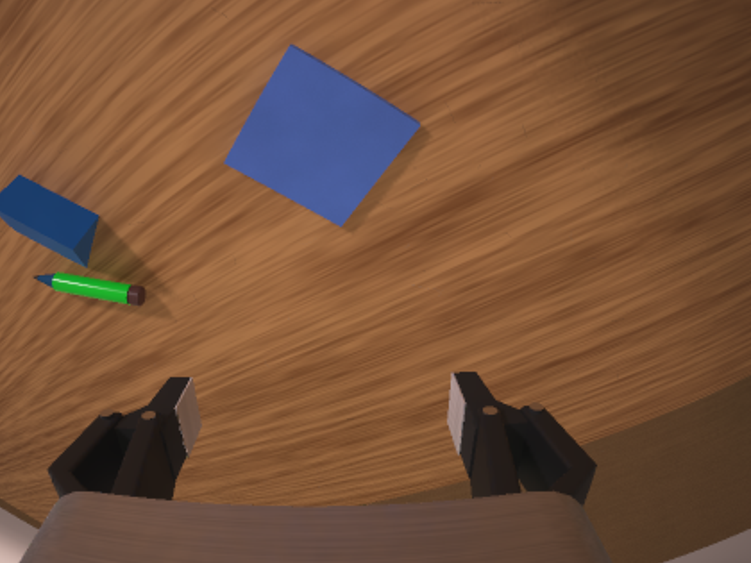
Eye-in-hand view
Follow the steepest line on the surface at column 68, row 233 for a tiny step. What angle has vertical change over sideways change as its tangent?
89°
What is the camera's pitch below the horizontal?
50°
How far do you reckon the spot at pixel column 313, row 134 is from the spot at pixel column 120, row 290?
164 mm
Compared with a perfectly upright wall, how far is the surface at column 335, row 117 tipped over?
90°
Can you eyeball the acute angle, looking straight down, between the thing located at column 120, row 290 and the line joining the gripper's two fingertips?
9°
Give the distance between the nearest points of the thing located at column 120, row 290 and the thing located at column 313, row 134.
111 mm
